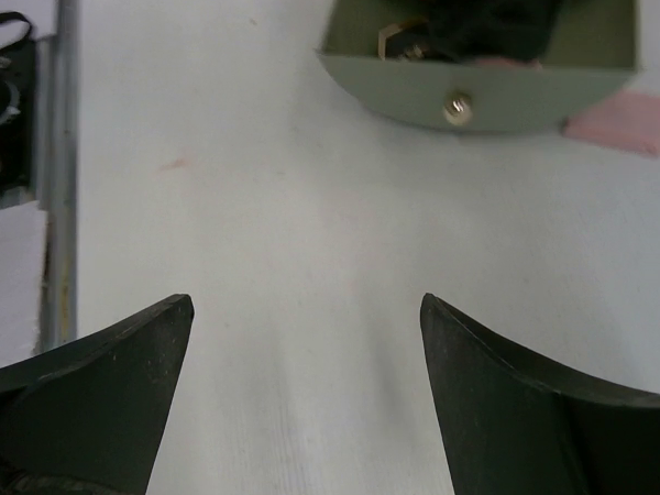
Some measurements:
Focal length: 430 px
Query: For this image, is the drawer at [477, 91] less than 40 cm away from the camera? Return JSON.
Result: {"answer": true}
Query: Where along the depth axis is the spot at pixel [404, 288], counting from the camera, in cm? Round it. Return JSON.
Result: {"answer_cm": 33}
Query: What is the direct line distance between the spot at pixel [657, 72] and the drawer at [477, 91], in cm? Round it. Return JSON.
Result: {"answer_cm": 18}
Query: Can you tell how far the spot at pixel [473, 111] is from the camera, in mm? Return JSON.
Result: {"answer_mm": 328}
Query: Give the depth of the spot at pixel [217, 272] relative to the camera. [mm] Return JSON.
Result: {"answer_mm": 362}
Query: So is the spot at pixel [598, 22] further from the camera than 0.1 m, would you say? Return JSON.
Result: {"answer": true}
